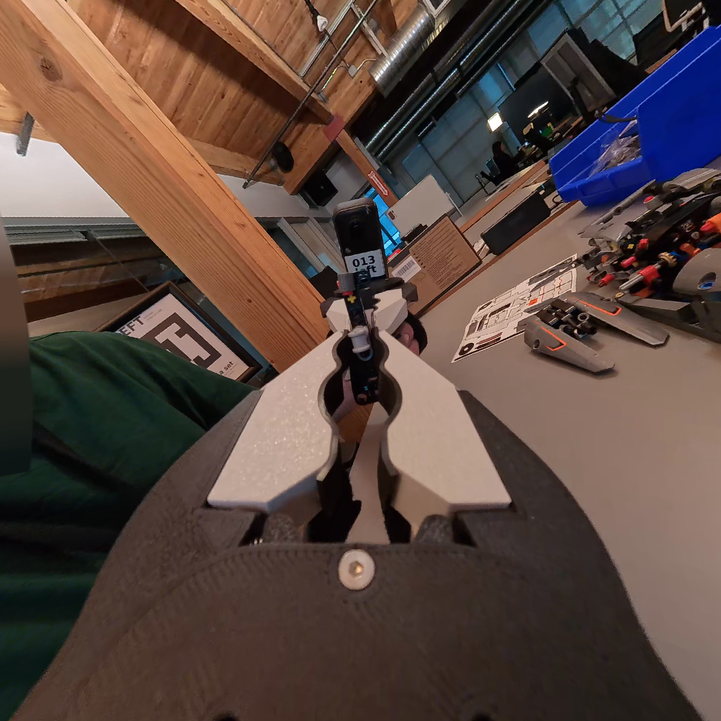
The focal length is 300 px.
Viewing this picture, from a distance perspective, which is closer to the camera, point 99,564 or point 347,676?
point 347,676

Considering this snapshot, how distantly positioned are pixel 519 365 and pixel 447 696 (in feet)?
0.964

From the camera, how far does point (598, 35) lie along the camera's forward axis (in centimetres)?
477.3

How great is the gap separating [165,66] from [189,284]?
1915 millimetres

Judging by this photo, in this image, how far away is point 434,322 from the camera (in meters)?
0.623

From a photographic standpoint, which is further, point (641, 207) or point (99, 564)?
point (641, 207)

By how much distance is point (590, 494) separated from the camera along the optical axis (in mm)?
156

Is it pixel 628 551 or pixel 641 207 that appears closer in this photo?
pixel 628 551

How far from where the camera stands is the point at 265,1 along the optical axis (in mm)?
2828

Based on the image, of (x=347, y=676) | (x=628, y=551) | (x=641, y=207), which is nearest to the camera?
(x=347, y=676)

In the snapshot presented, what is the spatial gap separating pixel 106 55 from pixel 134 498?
39.90 inches

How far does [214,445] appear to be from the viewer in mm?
76

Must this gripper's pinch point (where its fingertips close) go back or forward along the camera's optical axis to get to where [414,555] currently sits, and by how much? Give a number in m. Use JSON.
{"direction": "back", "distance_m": 0.101}

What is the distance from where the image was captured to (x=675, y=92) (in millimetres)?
315

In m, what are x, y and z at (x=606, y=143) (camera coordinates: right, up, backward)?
(0.402, 0.354, -0.494)

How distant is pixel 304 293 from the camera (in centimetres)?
79.9

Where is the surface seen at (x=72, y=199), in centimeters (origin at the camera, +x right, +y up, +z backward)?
(-191.8, 107.1, -201.3)

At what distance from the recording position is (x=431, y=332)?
23.35 inches

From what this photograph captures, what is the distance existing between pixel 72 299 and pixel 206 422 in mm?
3720

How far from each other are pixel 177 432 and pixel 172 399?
0.194 ft

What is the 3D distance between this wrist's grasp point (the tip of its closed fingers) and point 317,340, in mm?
605

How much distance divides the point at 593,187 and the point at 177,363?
0.647 meters

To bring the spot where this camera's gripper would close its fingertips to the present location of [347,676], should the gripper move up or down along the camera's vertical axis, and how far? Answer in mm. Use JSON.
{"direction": "down", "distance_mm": 56}

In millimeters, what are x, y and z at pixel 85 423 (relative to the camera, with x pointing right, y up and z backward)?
(-261, -60, -287)

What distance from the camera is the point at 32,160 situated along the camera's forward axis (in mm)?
1952

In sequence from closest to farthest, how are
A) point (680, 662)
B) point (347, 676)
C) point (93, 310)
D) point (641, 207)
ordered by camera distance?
point (347, 676)
point (680, 662)
point (641, 207)
point (93, 310)

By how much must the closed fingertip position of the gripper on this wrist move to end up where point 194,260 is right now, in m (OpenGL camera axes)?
(-0.402, 0.228, -0.580)
